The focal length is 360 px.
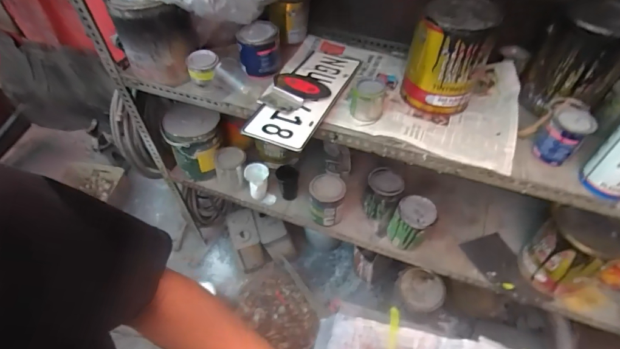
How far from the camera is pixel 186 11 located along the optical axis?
77.6 cm

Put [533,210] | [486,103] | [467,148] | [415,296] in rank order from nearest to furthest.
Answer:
[467,148] < [486,103] < [533,210] < [415,296]

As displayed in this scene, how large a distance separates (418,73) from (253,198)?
0.618m

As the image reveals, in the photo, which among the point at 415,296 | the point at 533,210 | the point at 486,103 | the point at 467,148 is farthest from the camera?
the point at 415,296

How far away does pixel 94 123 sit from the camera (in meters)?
1.645

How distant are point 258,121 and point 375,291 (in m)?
0.983

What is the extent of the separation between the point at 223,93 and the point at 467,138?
22.23 inches

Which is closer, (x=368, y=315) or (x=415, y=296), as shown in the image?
(x=368, y=315)

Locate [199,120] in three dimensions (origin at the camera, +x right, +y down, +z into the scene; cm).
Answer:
(-32.7, -16.0, 105.2)

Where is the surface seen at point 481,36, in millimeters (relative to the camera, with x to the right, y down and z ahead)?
(318, -255, 661)

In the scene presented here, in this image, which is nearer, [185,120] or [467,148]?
[467,148]

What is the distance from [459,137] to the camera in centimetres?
78.0

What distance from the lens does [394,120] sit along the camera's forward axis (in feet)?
2.599

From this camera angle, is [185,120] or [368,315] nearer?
[368,315]

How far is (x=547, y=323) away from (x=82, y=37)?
2141 mm

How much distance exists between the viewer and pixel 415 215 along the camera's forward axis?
0.949 m

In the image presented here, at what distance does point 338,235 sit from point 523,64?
0.628 meters

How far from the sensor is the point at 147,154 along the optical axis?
1110 millimetres

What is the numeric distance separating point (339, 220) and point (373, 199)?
0.118 metres

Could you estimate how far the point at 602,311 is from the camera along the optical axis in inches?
34.77

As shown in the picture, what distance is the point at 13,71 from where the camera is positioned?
6.197 feet

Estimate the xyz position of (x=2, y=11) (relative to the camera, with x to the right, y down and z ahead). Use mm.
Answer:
(-1408, -745, 1636)

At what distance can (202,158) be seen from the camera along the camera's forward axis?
1097mm
